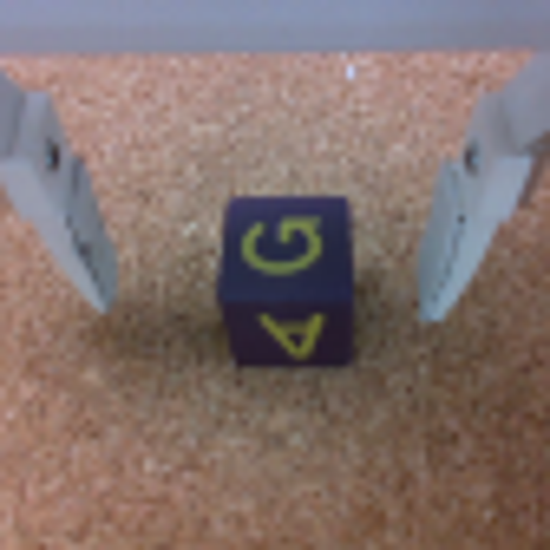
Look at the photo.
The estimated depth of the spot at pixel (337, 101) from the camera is 10.4 in.
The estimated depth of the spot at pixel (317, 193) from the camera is 9.4 in.
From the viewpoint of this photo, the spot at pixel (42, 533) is 6.9 in away.
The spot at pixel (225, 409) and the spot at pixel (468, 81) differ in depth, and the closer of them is the spot at pixel (225, 409).
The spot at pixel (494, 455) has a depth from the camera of 7.0 in.
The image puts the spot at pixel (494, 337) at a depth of 7.8 in.
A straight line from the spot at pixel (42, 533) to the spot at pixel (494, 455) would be 4.6 in long.
